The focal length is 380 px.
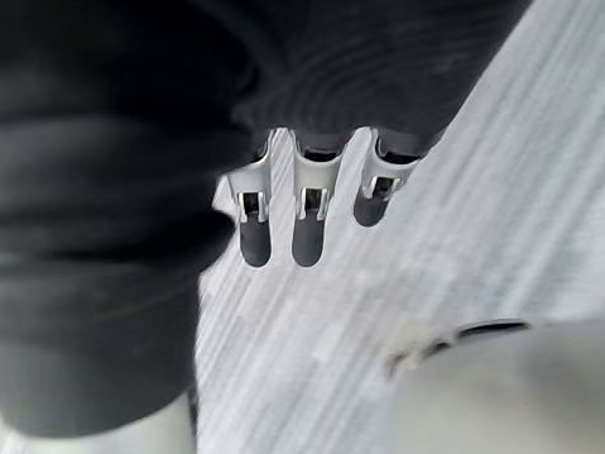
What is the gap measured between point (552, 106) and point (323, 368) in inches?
18.52

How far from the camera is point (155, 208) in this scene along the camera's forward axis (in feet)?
0.152

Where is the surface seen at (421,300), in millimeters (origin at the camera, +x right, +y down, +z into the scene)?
(165, 103, 528)

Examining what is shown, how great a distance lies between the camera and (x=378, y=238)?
0.581 m

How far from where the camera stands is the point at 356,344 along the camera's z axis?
0.556 meters

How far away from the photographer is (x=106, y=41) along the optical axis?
38mm

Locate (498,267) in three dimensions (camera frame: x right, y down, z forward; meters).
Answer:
(0.250, 0.053, 0.495)

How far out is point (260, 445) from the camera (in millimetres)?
592

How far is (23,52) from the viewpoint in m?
0.036

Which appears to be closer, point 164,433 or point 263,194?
point 164,433

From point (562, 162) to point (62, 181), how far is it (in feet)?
1.887

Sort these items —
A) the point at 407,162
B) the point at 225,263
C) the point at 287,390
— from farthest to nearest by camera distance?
the point at 225,263
the point at 287,390
the point at 407,162

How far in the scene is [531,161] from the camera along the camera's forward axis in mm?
511

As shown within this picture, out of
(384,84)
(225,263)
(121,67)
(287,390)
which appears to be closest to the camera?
(121,67)

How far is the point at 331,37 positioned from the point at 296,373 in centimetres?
60.1

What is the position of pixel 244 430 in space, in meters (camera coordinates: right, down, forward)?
(-0.100, 0.351, 0.615)

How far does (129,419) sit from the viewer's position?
52 mm

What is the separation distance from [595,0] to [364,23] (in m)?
0.651

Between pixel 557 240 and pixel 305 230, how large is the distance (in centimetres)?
43.3

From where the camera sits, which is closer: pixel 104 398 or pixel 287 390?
pixel 104 398

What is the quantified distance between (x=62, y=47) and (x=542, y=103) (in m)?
0.605

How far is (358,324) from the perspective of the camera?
1.849 ft

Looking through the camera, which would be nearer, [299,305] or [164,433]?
[164,433]
